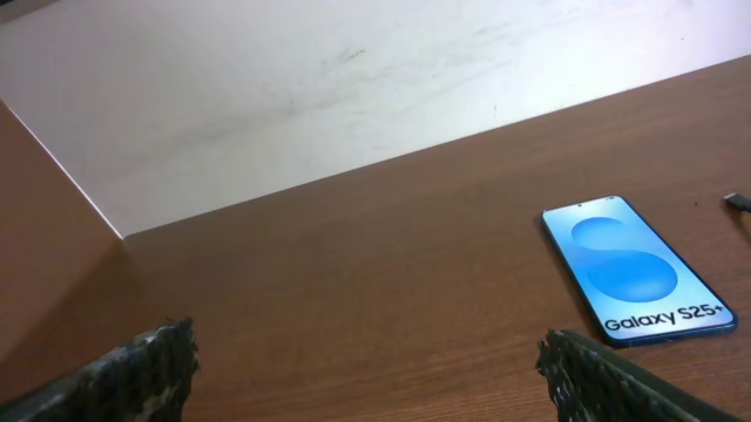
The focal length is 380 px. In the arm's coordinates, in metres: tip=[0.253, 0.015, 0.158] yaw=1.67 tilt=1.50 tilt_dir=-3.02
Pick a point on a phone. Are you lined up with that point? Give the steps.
Phone: at (653, 303)
Spot straight below the gripper: below the image
Offset right in the image ≈ 0.146 m
Offset up in the image ≈ 0.126 m
Image right, in the arm's axes = (cos(yaw), sin(yaw)) = (cos(1.67), sin(1.67)) = (-0.099, 0.995)
Image up, in the arm's axes = (-sin(yaw), cos(yaw)) = (-0.995, -0.099)
Move = offset right × image right + offset up × image up = 0.146 × (-0.099, 0.995) + 0.126 × (-0.995, -0.099) = (-0.140, 0.133) m
New position = tip + move = (0.253, 0.015) + (-0.140, 0.133) = (0.113, 0.148) m
Length of the move = √((-0.140)² + 0.133²) = 0.193 m
Lined up (within 0.02 m)? 0.193 ≥ 0.02, so no
